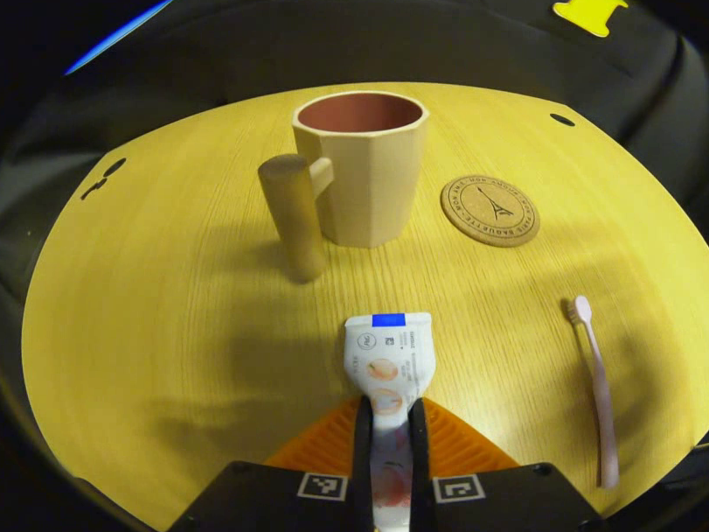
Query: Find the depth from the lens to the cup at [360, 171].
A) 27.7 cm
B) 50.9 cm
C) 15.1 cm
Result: C) 15.1 cm
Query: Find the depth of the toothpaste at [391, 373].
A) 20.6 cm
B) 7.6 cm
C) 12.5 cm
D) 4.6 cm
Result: C) 12.5 cm
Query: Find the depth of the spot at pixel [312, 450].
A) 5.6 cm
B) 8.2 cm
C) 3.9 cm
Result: B) 8.2 cm
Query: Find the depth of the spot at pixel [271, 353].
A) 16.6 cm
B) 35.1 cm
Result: A) 16.6 cm
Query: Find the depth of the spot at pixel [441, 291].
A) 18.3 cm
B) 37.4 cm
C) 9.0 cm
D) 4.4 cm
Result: A) 18.3 cm
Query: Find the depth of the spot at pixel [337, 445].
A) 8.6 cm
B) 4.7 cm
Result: A) 8.6 cm
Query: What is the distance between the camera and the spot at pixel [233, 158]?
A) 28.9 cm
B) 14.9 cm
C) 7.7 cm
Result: A) 28.9 cm
